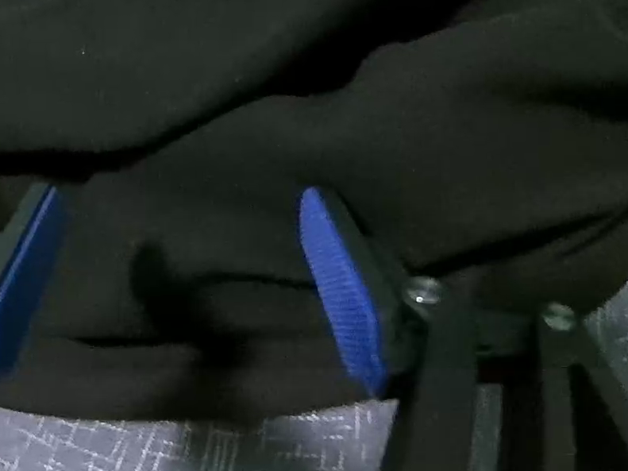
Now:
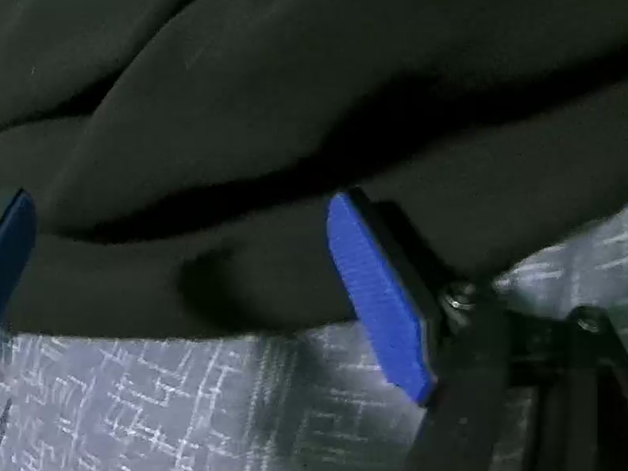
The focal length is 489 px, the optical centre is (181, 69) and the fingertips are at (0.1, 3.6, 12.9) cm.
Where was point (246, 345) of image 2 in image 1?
[183, 435]
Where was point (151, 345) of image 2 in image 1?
[79, 429]
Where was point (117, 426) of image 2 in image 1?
out of view
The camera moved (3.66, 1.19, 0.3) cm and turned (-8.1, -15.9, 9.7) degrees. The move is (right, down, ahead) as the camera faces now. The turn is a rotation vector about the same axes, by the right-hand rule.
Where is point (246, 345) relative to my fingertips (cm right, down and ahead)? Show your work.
Match in image 1: (183, 435)
Lens distortion: significant, but it mostly cancels in the depth
With the camera's turn undone = (183, 435) rotated by (8.1, 15.9, -9.7) degrees = (371, 337)
Disparity in x = 371 - 246 = 125 px
Pixels from centre = 371 - 181 = 190 px
Depth = (focal length × move right - pixels from centre × move ahead) / disparity = (489 × 3.66 - 190 × 0.3) / 125 = (1789.74 - 57) / 125 = 1732.74 / 125 = 13.9 cm
Right of the camera ≈ 2.1 cm
Down from the camera ≈ 8.9 cm
Offset = (right, down, depth) - fingertips = (2.1, 8.9, 13.9) - (0.1, 3.6, 12.9) = (2.0, 5.3, 1.0) cm
Would closing now pinch that exact spot? no
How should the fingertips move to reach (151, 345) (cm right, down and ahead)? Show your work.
Match in image 1: (79, 429)
Lens distortion: significant, but it mostly cancels in the depth
With the camera's turn undone = (79, 429) rotated by (8.1, 15.9, -9.7) degrees = (270, 331)
Disparity in x = 270 - 151 = 119 px
Pixels from centre = 270 - 181 = 89 px
Depth = (focal length × move right - pixels from centre × move ahead) / disparity = (489 × 3.66 - 89 × 0.3) / 119 = (1789.74 - 26.7) / 119 = 1763.04 / 119 = 14.8 cm
Right of the camera ≈ -1.0 cm
Down from the camera ≈ 9.4 cm
Offset = (right, down, depth) - fingertips = (-1.0, 9.4, 14.8) - (0.1, 3.6, 12.9) = (-1.1, 5.8, 1.9) cm
Would closing now pinch that exact spot? no
